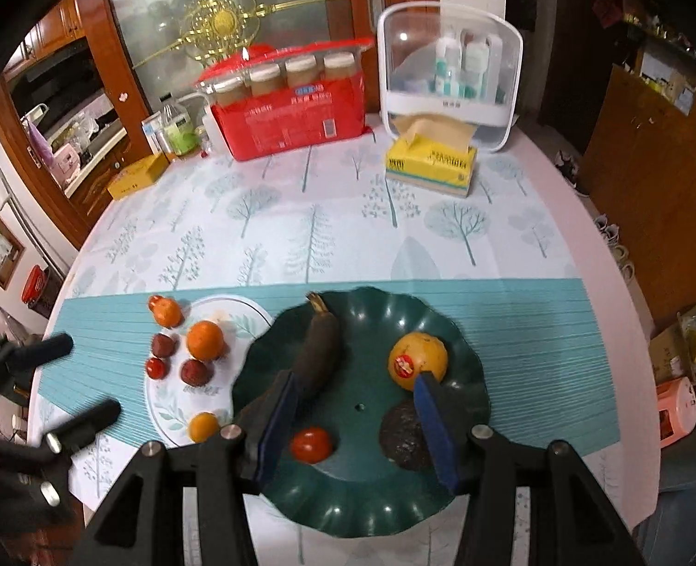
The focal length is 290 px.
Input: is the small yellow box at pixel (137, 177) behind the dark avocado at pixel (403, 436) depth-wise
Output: yep
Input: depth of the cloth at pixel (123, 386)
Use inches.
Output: 10.8 inches
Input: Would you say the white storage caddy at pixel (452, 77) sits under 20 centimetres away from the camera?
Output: nope
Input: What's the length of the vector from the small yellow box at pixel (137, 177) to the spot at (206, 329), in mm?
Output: 574 millimetres
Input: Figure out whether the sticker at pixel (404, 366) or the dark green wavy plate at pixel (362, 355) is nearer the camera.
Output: the sticker
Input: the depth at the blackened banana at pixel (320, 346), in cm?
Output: 25.1 centimetres
